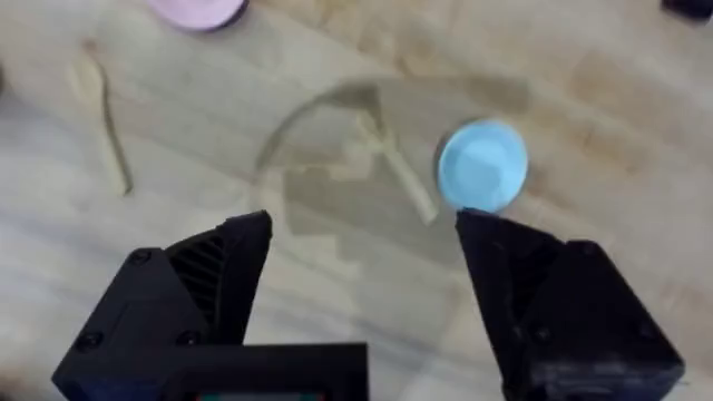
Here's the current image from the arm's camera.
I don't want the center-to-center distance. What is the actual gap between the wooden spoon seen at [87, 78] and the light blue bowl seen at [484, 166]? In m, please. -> 0.262 m
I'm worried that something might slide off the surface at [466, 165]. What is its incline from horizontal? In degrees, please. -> 5°
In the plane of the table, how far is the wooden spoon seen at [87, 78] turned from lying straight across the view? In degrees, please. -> 74°
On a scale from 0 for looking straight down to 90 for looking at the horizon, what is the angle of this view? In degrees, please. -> 13°
